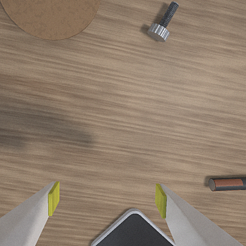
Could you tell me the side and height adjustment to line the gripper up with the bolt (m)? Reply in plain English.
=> It needs 0.046 metres right and 0.125 metres up.
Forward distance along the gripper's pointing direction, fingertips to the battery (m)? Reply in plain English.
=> 0.090 metres in the pointing direction.
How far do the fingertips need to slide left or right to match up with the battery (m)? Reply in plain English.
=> 0.138 metres right to line up with the battery.
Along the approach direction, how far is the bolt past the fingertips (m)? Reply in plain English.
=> I'd say 0.054 metres.
